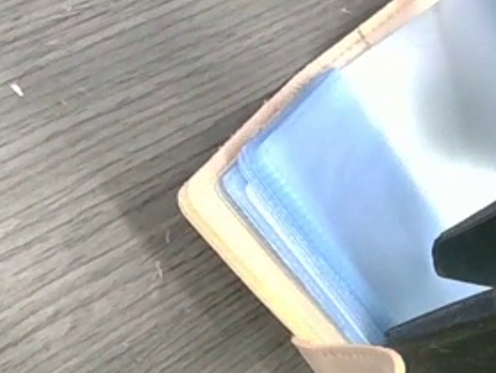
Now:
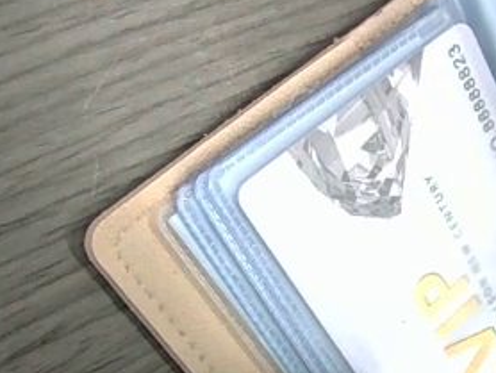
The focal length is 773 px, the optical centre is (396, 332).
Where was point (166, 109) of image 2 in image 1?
[112, 168]
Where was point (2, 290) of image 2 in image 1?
[18, 289]
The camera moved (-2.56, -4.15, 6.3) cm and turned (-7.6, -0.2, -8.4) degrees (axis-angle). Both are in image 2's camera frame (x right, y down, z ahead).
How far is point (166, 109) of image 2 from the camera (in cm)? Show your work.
In image 1: (112, 168)
Lens distortion: small
With the camera's turn undone = (112, 168) rotated by (7.6, 0.2, 8.4) degrees = (139, 16)
Shift in y = 16 - 109 = -93 px
Pixels from centre = 16 - 332 = -316 px
Depth = (focal length · move down - pixels from centre · move ahead) / shift = (773 · (-4.15) - (-316) · 6.3) / (-93) = (-3207.95 - (-1990.8)) / (-93) = -1217.15 / (-93) = 13.1 cm
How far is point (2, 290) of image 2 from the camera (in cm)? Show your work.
In image 1: (18, 289)
Lens distortion: small
With the camera's turn undone = (18, 289) rotated by (7.6, 0.2, 8.4) degrees = (31, 129)
Shift in y = 129 - 290 = -161 px
Pixels from centre = 129 - 332 = -203 px
Depth = (focal length · move down - pixels from centre · move ahead) / shift = (773 · (-4.15) - (-203) · 6.3) / (-161) = (-3207.95 - (-1278.9)) / (-161) = -1929.05 / (-161) = 12.0 cm
